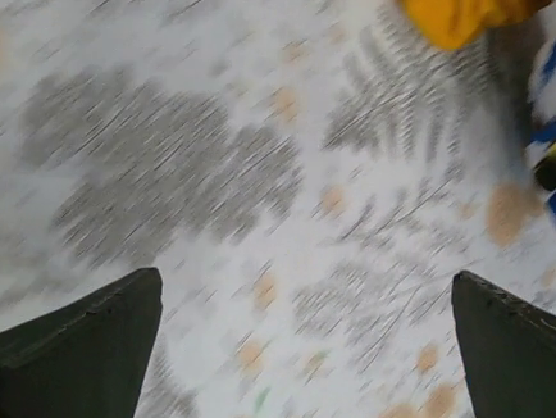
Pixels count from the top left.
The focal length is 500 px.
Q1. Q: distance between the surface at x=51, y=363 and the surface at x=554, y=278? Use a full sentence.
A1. The Euclidean distance from the surface at x=51, y=363 to the surface at x=554, y=278 measures 399mm.

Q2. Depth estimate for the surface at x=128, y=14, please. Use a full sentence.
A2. The surface at x=128, y=14 is at a depth of 219mm.

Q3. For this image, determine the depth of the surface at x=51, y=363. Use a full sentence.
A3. The depth of the surface at x=51, y=363 is 90mm.

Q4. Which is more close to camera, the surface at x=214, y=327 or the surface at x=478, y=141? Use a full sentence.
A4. Comparing the surface at x=214, y=327 with the surface at x=478, y=141, the nearer to the camera is the surface at x=214, y=327.

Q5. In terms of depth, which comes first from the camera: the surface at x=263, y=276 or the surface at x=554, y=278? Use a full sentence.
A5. Between the surface at x=263, y=276 and the surface at x=554, y=278, the one that comes first in depth is the surface at x=263, y=276.

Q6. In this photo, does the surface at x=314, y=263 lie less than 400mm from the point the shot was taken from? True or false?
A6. True

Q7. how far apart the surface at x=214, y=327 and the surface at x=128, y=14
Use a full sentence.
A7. The vector from the surface at x=214, y=327 to the surface at x=128, y=14 has a length of 148mm.

